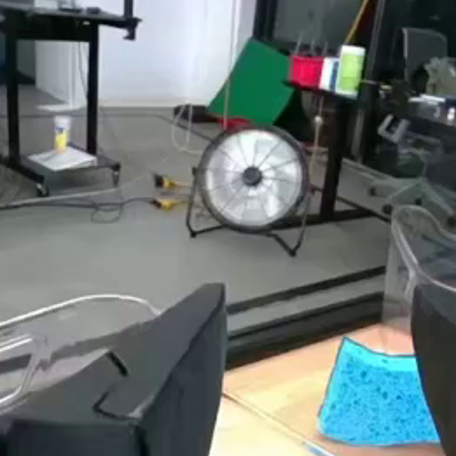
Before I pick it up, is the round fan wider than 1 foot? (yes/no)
yes
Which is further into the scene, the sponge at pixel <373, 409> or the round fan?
round fan
